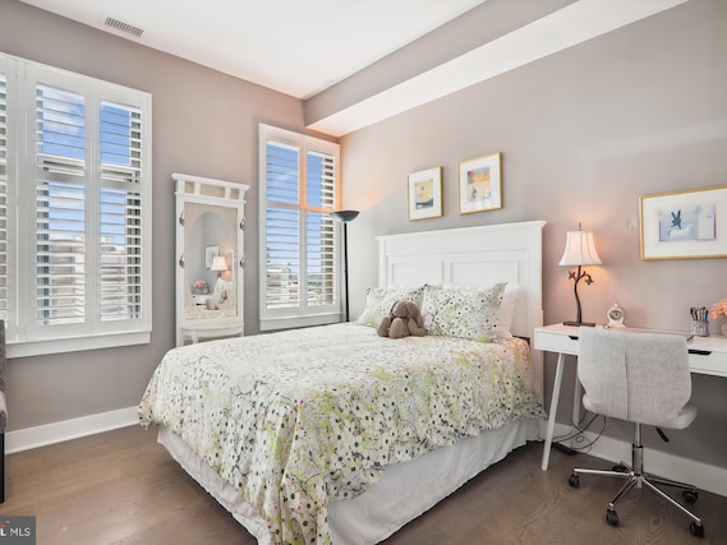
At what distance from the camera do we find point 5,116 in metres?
2.78

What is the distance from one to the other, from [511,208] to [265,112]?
2.68 metres

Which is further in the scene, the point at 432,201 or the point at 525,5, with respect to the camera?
the point at 432,201

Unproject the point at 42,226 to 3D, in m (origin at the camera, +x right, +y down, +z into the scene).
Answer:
(-2.34, -0.34, 2.91)

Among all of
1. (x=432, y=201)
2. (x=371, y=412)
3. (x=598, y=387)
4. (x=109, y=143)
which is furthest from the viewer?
(x=432, y=201)

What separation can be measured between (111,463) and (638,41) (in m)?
4.40

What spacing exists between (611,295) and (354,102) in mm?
2824

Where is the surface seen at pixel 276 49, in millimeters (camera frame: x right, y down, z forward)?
(-756, -1941, 3505)

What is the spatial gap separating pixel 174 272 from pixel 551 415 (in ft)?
10.4

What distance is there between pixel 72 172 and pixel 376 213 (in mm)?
2781

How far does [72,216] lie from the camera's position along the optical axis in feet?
9.96

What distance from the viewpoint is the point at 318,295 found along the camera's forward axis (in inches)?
184

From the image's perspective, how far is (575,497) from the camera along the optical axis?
227 centimetres

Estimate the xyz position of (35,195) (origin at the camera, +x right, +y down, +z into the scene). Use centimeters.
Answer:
(-237, -55, 288)

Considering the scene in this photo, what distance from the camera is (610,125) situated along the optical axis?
2.80 metres

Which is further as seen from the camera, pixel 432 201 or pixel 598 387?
pixel 432 201

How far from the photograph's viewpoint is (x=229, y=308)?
153 inches

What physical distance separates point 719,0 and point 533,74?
1091 millimetres

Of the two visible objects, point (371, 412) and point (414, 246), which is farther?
point (414, 246)

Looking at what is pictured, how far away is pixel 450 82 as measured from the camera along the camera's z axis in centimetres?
354

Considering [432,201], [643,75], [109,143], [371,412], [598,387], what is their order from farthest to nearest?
1. [432,201]
2. [109,143]
3. [643,75]
4. [598,387]
5. [371,412]

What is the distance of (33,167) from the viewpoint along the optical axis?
2878mm

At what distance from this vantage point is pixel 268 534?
61.7 inches
